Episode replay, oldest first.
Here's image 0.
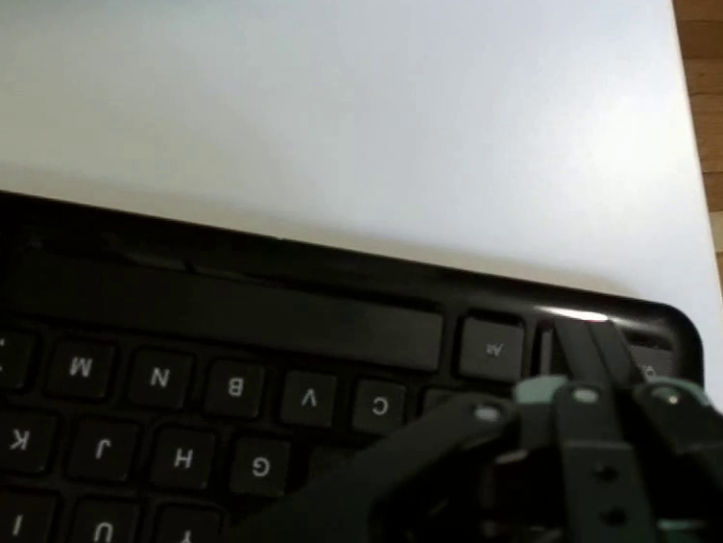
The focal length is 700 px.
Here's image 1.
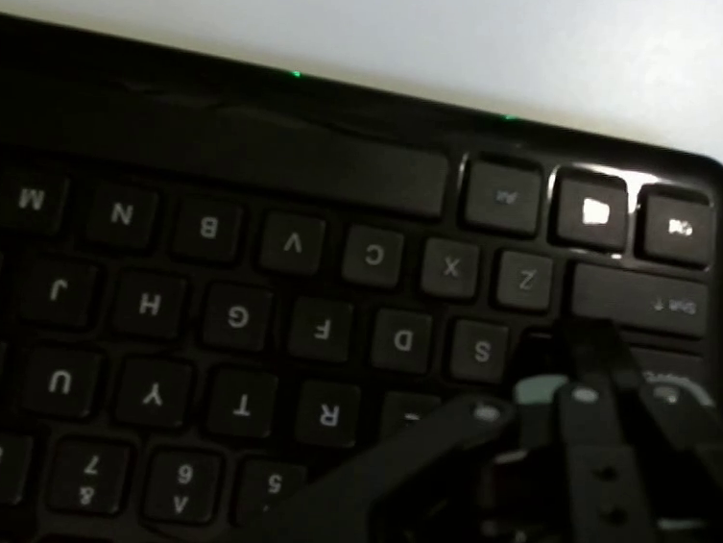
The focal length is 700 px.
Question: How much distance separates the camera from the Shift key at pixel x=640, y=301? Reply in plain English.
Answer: The Shift key at pixel x=640, y=301 appears at a camera distance of 17.1 cm.

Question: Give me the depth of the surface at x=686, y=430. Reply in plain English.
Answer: The depth of the surface at x=686, y=430 is 10.8 cm.

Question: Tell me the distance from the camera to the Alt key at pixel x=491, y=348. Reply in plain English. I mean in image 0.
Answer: The depth of the Alt key at pixel x=491, y=348 is 19.9 cm.

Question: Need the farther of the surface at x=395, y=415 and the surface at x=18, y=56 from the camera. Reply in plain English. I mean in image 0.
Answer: Of the surface at x=395, y=415 and the surface at x=18, y=56, the more remote from the camera is the surface at x=18, y=56.

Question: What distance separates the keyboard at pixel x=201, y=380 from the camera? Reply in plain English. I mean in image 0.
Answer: Looking through the camera, the keyboard at pixel x=201, y=380 is about 19.2 cm away.

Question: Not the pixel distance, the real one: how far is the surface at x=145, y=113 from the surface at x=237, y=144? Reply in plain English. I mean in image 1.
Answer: The segment joining the surface at x=145, y=113 and the surface at x=237, y=144 has a length of 2.2 cm.

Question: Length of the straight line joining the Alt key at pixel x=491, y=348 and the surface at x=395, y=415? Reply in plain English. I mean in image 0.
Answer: The Alt key at pixel x=491, y=348 and the surface at x=395, y=415 sit about 3.4 cm from each other.

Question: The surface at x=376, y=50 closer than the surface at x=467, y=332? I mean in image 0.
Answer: No

